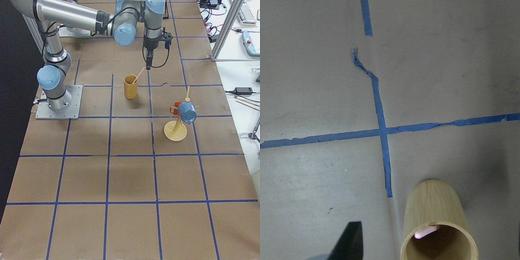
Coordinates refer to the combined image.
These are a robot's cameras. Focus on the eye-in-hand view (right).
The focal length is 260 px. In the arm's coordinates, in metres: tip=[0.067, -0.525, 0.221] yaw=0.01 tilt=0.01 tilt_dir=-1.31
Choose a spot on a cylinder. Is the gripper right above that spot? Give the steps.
Cylinder: at (437, 234)
Spot straight below the gripper: (429, 157)
Offset right in the picture ≈ 0.010 m
Offset up in the picture ≈ -0.106 m
Picture right, in the arm's axes = (cos(yaw), sin(yaw)) = (cos(0.01), sin(0.01)) = (1.000, 0.010)
Picture up, in the arm's axes = (-sin(yaw), cos(yaw)) = (-0.010, 1.000)
Move = offset right × picture right + offset up × picture up = 0.010 × (1.000, 0.010) + (-0.106) × (-0.010, 1.000) = (0.011, -0.106) m
Goal = tip + move = (0.067, -0.525) + (0.011, -0.106) = (0.078, -0.631) m
Length of the move = √(0.011² + (-0.106)²) = 0.107 m
Lined up (within 0.02 m)? 0.107 ≥ 0.02, so no
